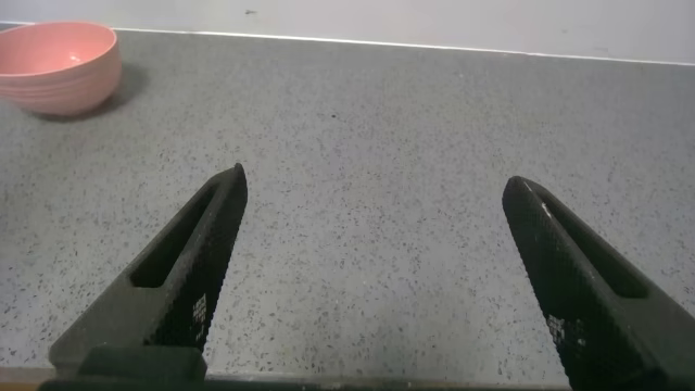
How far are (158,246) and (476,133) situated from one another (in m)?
0.420

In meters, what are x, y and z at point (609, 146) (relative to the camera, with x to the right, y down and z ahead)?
(0.327, -0.066, 0.430)

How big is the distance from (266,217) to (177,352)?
0.890 ft

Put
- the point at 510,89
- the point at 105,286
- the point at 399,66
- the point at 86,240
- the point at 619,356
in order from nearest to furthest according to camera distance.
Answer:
the point at 619,356, the point at 105,286, the point at 86,240, the point at 510,89, the point at 399,66

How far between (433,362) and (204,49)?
56.4 centimetres

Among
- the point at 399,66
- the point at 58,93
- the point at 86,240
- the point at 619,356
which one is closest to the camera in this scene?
the point at 619,356

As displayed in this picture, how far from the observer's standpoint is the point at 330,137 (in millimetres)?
419

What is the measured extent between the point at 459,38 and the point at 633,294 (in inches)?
24.19

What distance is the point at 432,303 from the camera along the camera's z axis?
275 millimetres

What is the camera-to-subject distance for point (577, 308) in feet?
0.269

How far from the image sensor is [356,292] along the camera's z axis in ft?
0.916

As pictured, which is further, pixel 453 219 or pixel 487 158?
pixel 487 158

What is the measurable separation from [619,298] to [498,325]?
0.212 m

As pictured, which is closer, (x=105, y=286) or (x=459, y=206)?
(x=105, y=286)

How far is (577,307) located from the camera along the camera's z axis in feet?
0.270

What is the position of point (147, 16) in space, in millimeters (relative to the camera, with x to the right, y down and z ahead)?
(-338, -312, 596)

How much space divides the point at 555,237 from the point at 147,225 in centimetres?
32.5

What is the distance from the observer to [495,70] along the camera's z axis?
56.1 centimetres

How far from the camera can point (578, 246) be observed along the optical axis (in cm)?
9.0

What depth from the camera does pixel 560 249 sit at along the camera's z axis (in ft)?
0.292

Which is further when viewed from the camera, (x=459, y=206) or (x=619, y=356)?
(x=459, y=206)

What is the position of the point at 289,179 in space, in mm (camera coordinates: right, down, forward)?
(-57, -20, 365)

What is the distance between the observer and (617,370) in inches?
2.73
